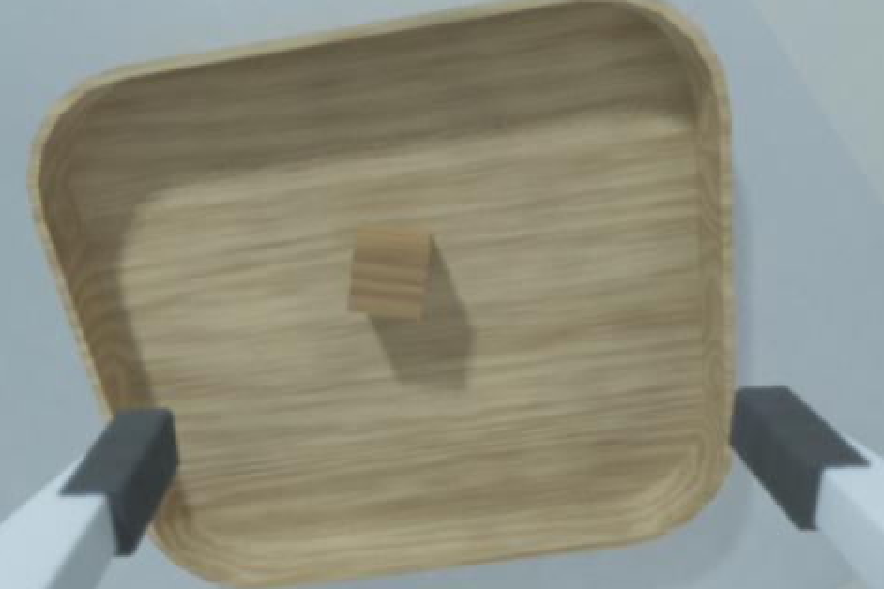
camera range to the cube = 232 mm
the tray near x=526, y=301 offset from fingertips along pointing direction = 143 mm
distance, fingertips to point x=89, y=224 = 185 mm
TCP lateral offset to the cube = 11 mm to the left
